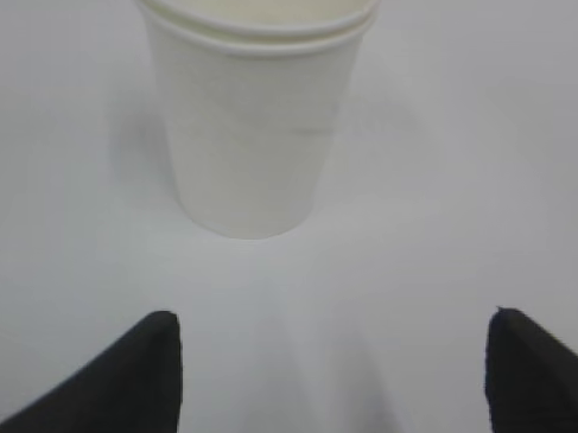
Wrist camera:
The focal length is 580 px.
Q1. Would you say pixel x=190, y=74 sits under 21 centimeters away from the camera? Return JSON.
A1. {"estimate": true}

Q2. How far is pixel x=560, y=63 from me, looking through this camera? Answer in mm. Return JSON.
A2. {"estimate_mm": 327}

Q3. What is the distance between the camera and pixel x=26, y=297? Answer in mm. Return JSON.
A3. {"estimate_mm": 186}

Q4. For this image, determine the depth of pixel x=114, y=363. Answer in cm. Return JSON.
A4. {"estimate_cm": 10}

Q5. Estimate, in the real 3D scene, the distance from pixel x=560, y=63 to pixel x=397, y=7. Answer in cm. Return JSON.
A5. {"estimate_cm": 10}

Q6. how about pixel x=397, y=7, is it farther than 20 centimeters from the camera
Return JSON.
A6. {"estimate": true}

